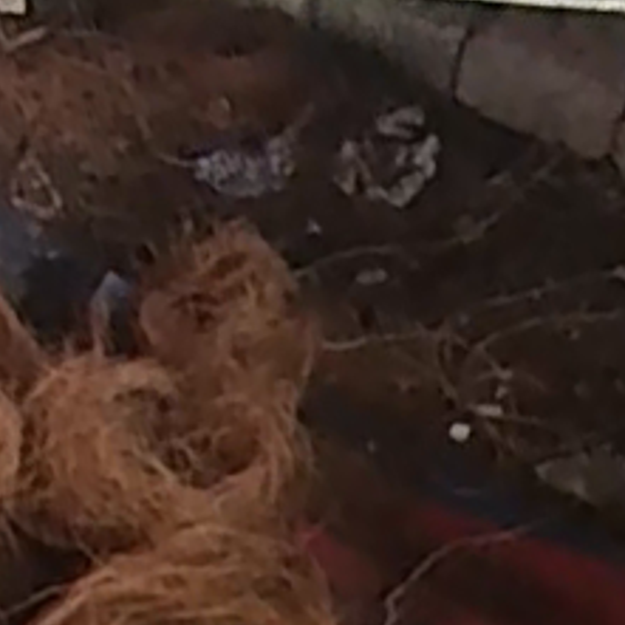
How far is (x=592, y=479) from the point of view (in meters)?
0.690

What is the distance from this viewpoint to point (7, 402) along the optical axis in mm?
645

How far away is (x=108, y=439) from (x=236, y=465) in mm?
53

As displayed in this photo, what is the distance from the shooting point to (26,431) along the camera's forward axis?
2.205ft

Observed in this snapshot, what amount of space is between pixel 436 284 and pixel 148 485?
31.2cm

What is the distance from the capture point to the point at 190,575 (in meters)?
0.590

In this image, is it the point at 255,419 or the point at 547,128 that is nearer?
the point at 255,419

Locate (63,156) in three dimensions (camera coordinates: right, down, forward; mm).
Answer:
(-150, -94, 962)

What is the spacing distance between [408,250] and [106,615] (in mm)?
405

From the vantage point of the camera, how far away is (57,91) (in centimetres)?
98.5

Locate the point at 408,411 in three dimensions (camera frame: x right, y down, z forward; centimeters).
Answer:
(5.1, 5.3, 85.4)

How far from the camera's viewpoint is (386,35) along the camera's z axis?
958mm

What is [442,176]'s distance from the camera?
0.965 meters

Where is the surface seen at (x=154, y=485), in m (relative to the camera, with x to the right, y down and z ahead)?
(-0.064, 0.069, 0.646)

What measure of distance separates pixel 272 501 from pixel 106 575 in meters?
0.108

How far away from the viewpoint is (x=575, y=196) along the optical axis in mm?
948

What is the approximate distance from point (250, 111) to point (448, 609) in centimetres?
35.0

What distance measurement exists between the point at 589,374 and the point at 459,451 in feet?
0.309

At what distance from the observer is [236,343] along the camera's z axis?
752mm
